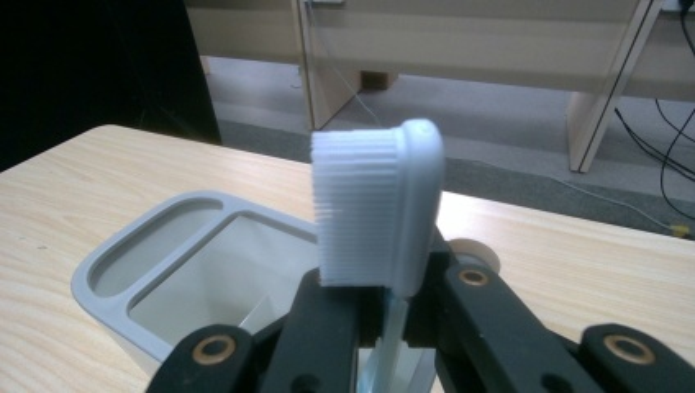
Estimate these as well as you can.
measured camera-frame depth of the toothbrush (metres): 0.060
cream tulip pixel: not in this picture
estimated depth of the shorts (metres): shorts not visible
